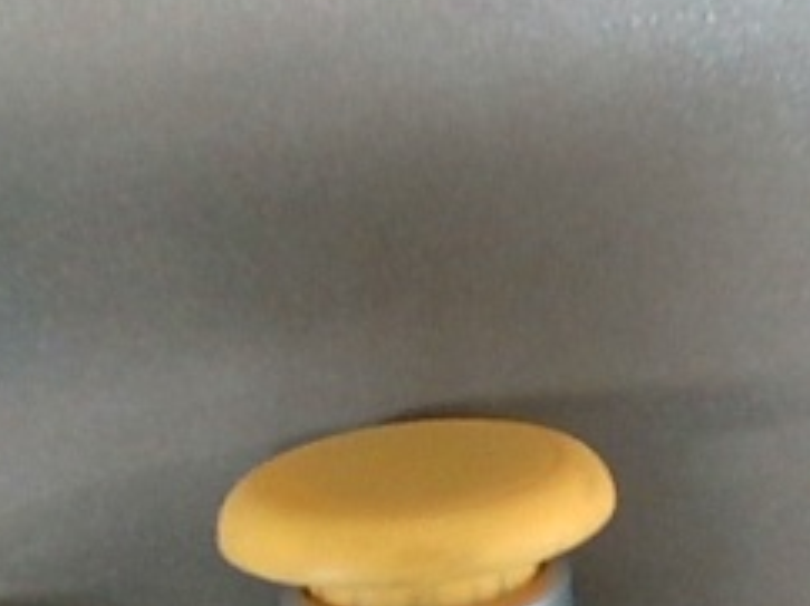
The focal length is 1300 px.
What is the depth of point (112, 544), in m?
0.156
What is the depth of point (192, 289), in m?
0.149
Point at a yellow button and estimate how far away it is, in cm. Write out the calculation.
Position in the image: (430, 513)
Opposite edges: (218, 537), (614, 497)
Span in pixels = sqrt((614 - 218)^2 + (537 - 497)^2) = 398 px
Actual span ≈ 4.2 cm
Distance from the camera = focal length * actual span / span in pixels = 1300 * 4.2 / 398 = 13.7 cm
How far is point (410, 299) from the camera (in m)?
0.149
